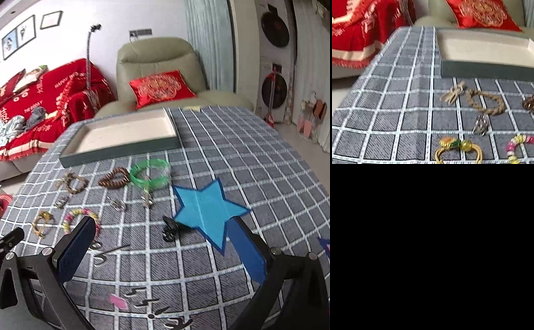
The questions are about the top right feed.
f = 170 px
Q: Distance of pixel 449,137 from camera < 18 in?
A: yep
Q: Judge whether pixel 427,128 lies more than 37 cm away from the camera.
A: nope
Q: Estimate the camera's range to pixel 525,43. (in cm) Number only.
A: 47.9
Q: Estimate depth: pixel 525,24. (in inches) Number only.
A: 52.3
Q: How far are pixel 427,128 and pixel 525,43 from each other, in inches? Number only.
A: 17.2
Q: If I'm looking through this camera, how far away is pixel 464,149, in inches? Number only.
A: 6.9
